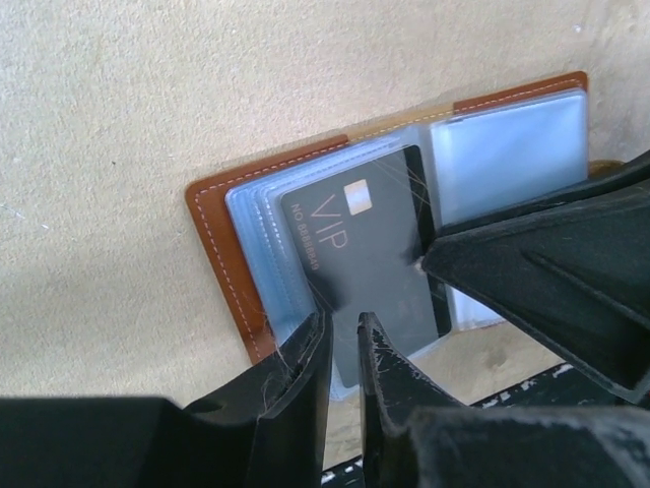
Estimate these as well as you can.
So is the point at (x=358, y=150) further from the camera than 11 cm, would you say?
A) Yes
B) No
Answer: A) Yes
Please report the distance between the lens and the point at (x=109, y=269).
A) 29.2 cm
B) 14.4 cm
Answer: B) 14.4 cm
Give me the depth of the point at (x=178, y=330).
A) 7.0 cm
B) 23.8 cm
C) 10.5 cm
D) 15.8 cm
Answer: D) 15.8 cm
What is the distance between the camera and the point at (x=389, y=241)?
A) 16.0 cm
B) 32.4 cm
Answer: A) 16.0 cm
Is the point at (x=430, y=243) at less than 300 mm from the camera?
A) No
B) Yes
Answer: B) Yes
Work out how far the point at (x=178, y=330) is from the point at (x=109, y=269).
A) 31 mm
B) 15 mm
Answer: A) 31 mm
